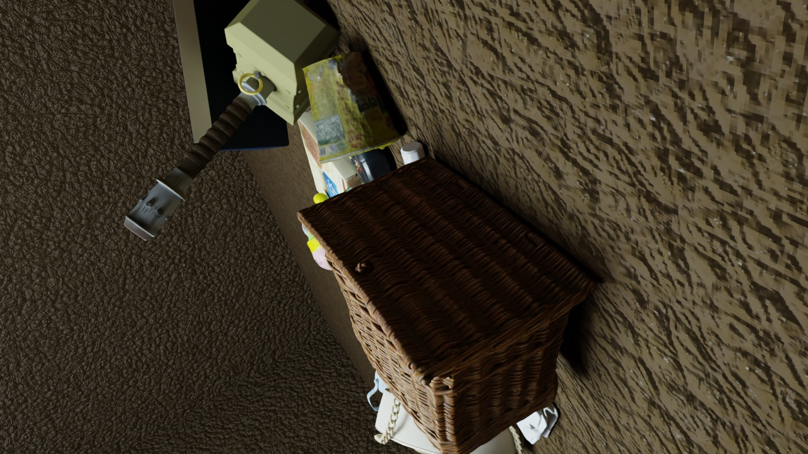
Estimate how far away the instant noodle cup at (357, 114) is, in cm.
66.0
